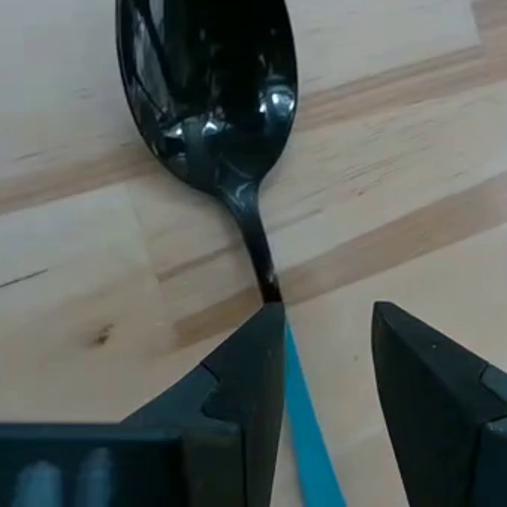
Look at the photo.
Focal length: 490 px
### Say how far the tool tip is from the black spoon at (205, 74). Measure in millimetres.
66 mm

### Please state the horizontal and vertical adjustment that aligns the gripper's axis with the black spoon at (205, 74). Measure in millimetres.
left 30 mm / up 54 mm

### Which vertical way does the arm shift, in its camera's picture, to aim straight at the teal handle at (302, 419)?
down

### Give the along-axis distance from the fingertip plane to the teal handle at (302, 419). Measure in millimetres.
11 mm

